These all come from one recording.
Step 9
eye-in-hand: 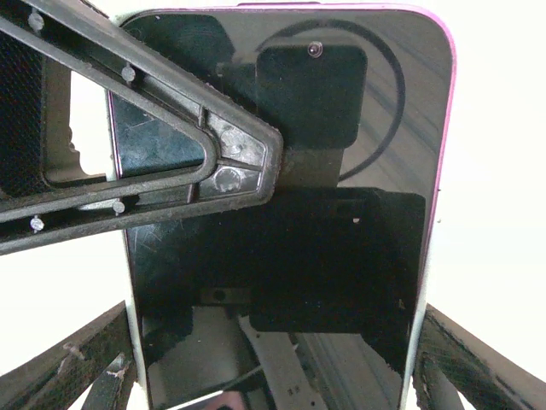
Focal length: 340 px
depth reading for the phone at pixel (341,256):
7.9 centimetres
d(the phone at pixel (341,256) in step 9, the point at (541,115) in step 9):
24.3 centimetres
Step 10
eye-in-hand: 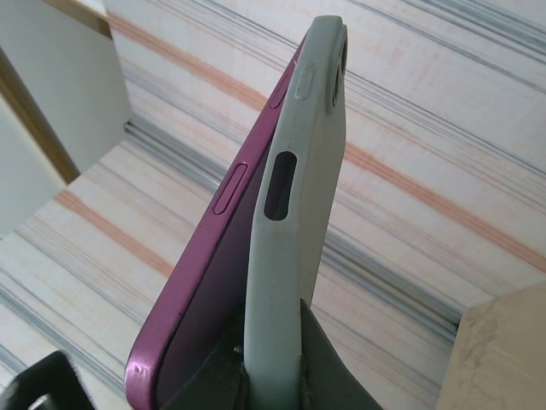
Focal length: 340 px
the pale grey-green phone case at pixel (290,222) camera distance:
8.8 centimetres
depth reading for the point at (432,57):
40.0 centimetres
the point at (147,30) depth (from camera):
64.0 centimetres
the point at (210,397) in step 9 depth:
9.0 centimetres
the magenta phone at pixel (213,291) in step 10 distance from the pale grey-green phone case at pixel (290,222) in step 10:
3.6 centimetres
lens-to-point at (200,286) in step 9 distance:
8.1 centimetres
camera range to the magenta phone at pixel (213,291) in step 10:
10.4 centimetres
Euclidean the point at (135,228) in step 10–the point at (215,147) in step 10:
26.9 centimetres
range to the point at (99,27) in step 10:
78.2 centimetres
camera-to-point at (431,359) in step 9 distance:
8.1 centimetres
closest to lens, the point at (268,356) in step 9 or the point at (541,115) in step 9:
the point at (268,356) in step 9
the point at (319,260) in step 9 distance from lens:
8.0 centimetres
